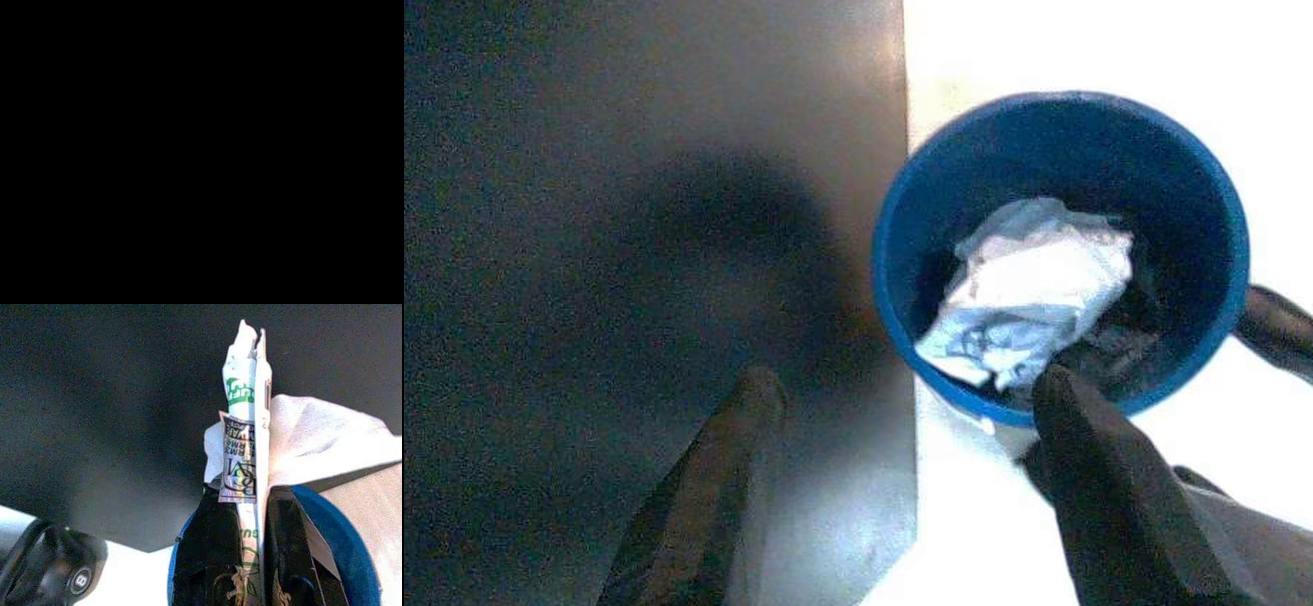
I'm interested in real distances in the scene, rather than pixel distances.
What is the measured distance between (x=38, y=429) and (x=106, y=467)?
101 millimetres

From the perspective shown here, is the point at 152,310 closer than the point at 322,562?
No

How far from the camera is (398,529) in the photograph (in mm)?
565

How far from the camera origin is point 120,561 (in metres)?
0.782

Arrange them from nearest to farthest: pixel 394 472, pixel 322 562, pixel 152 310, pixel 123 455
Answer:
pixel 322 562
pixel 152 310
pixel 123 455
pixel 394 472

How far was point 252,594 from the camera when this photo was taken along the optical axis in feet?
0.240

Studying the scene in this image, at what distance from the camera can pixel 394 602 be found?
1.721 feet

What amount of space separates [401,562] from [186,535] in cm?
62.0

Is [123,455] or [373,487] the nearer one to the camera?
[123,455]

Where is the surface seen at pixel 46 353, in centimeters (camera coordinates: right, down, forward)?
(-11.2, -7.4, 22.2)

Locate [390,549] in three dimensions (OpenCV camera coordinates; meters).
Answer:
(0.355, 0.176, 0.557)

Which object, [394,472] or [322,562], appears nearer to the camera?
[322,562]

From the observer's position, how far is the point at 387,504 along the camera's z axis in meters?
0.587

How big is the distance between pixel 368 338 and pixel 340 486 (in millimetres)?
400

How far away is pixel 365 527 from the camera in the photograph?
584 mm

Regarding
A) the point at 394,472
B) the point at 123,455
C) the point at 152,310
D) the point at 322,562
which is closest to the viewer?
the point at 322,562

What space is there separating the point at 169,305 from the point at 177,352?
1.54 inches

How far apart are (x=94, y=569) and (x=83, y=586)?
4.3 cm

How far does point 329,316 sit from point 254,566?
0.251m

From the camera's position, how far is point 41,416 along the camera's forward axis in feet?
0.903

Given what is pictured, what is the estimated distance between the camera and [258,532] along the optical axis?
0.250ft

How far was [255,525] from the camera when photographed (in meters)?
0.078

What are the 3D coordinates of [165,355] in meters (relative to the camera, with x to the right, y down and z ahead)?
(-0.029, -0.081, 0.245)
